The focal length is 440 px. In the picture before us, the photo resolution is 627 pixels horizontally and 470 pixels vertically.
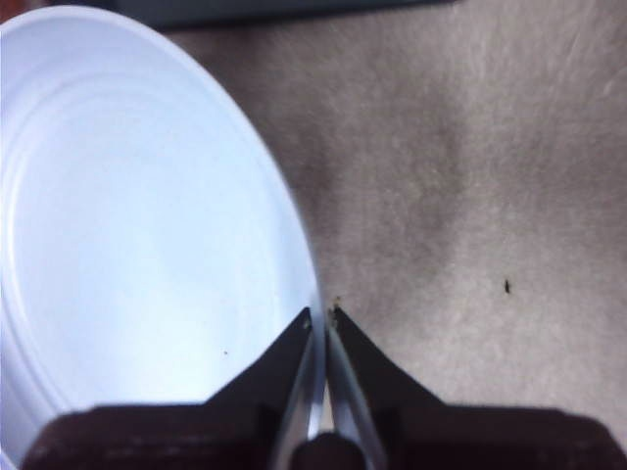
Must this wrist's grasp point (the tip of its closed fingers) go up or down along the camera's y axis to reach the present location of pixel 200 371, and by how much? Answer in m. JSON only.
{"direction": "down", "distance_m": 0.025}

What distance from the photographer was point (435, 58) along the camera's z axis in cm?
20.2

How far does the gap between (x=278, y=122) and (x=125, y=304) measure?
11.6 cm

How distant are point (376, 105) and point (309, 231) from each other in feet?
0.232

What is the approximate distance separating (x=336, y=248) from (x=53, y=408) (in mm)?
150

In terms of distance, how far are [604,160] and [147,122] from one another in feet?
0.586

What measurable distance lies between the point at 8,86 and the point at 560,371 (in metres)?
0.247

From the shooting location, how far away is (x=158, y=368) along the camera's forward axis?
0.609 feet

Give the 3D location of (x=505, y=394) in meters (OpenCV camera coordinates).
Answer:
(0.080, 0.070, 0.194)

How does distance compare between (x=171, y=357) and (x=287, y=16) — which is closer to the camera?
(x=171, y=357)

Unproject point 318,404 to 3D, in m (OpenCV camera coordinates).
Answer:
(-0.001, 0.046, 0.120)

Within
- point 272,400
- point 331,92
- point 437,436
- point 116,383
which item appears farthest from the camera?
point 331,92

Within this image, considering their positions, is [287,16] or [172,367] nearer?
[172,367]

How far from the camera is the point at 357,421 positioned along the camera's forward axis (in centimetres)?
8.5

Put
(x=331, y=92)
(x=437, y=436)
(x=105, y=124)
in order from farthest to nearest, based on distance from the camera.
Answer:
(x=331, y=92) > (x=105, y=124) > (x=437, y=436)

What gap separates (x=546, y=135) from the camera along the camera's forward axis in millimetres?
186

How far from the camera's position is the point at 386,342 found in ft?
0.699

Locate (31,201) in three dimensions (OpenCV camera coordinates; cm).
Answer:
(-12.5, -1.4, 19.1)

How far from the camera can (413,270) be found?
20.8 cm

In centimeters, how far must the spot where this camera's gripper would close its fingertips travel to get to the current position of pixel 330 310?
0.8

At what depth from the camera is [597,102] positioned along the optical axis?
17.9 centimetres

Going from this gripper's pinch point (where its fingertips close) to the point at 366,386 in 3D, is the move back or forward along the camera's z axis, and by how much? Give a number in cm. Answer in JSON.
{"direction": "back", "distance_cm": 3.8}

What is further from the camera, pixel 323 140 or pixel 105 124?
pixel 323 140

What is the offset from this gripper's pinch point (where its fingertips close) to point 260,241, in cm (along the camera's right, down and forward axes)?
(-2.3, -2.7, 3.3)

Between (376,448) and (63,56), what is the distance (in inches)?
6.43

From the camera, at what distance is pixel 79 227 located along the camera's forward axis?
0.617 ft

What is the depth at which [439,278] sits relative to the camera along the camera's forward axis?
203 mm
